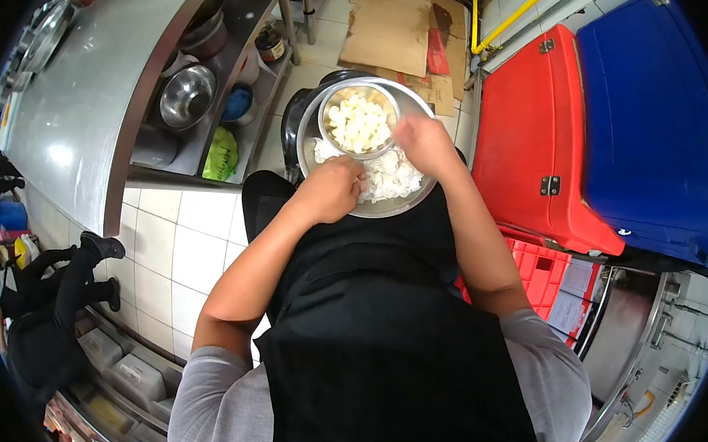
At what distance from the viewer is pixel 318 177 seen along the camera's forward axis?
0.386 m

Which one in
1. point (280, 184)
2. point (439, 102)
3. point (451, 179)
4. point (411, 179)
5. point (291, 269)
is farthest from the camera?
point (439, 102)

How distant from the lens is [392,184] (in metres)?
0.536

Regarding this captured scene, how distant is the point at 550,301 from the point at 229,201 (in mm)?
1375

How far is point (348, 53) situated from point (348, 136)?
787mm

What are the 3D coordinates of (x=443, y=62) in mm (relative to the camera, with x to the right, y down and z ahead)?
(474, -840, 1061)

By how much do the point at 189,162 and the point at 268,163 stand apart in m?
0.554

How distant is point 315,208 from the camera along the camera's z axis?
37.3cm

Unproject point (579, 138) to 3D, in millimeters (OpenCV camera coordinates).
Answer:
(549, -195, 390)

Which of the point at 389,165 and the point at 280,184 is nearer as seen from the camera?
the point at 389,165

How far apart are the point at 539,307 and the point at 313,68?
1.402m

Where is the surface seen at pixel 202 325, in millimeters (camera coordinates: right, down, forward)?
(-232, 162, 305)

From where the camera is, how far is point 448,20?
40.04 inches

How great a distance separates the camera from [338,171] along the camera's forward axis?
393 millimetres

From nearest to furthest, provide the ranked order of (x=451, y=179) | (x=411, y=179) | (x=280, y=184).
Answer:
(x=451, y=179) → (x=411, y=179) → (x=280, y=184)

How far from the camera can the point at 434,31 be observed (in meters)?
1.033

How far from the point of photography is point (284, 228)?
364 millimetres

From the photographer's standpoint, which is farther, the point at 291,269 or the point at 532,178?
the point at 532,178

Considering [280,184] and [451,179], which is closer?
[451,179]

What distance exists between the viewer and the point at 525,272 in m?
0.629

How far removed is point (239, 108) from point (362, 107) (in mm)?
518

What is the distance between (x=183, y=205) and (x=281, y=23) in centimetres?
91.1

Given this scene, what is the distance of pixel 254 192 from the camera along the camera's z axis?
69.0 centimetres
